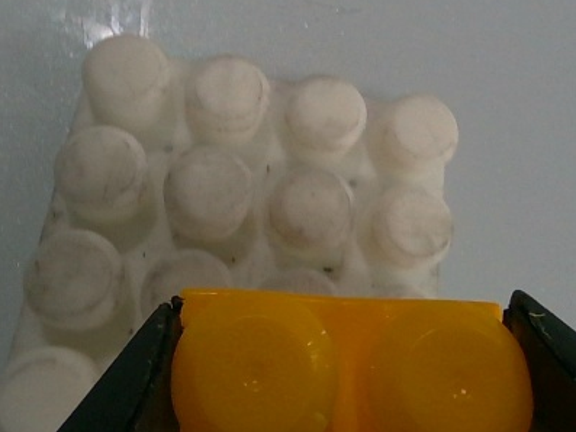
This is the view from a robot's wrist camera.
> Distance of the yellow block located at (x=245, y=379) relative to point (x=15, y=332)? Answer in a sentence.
In the real scene, point (x=15, y=332) and the yellow block located at (x=245, y=379) are separated by 4.4 inches, point to point.
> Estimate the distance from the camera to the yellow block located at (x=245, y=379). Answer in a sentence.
In this image, the depth of the yellow block located at (x=245, y=379) is roughly 3.4 inches.
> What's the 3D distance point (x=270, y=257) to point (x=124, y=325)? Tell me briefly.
Point (x=270, y=257) and point (x=124, y=325) are 1.7 inches apart.
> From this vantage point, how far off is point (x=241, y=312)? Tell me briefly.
Measured from the camera, point (x=241, y=312) is 3.5 inches away.
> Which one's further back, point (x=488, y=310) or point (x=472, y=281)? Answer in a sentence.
Of the two, point (x=488, y=310) and point (x=472, y=281), the farther is point (x=472, y=281).
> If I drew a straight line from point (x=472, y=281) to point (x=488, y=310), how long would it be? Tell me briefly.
Point (x=472, y=281) and point (x=488, y=310) are 4.4 inches apart.
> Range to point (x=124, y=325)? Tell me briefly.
The camera sees point (x=124, y=325) at a depth of 6.3 inches.
